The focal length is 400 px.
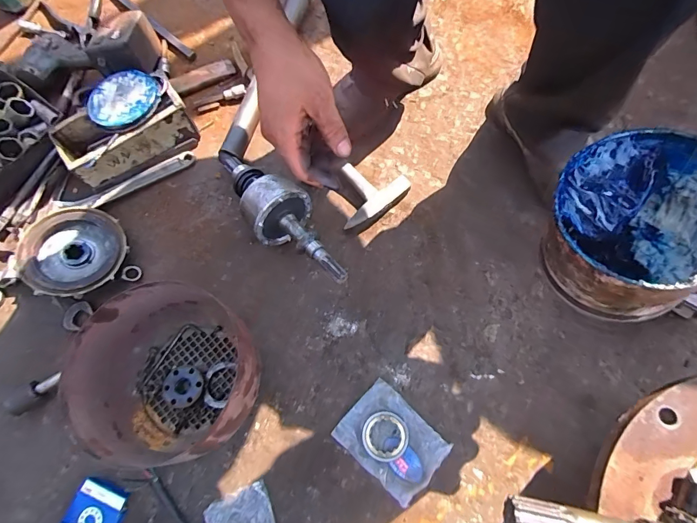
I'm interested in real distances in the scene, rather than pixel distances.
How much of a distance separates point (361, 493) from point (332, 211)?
0.416 meters

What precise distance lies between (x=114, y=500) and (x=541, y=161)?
2.496ft

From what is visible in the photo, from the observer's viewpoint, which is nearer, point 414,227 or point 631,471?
point 631,471

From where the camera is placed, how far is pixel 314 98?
0.366 metres

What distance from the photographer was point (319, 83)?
1.194 feet

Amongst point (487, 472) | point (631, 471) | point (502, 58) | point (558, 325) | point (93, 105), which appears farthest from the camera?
point (502, 58)

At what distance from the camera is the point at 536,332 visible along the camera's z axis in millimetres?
571

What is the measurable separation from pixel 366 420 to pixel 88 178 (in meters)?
0.574

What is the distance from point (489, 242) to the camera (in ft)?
2.067

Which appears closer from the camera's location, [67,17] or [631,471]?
[631,471]

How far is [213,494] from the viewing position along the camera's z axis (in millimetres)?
521

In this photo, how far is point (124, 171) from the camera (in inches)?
26.73

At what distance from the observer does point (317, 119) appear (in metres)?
0.383

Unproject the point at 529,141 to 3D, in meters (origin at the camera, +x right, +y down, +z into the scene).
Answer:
(0.282, -0.188, 0.621)

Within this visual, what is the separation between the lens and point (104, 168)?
2.126ft

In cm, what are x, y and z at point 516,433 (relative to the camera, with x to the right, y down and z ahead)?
(22.1, 22.6, 52.2)

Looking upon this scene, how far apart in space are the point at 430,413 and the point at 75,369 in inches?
17.77

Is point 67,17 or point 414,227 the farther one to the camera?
point 67,17

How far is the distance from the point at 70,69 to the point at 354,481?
891 millimetres

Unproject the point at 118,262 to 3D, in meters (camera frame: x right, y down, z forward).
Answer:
(-0.356, 0.001, 0.616)

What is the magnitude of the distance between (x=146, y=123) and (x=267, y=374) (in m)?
0.441

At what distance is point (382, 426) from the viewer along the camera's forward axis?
0.530 metres

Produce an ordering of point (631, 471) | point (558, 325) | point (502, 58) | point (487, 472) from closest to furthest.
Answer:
point (631, 471) → point (487, 472) → point (558, 325) → point (502, 58)
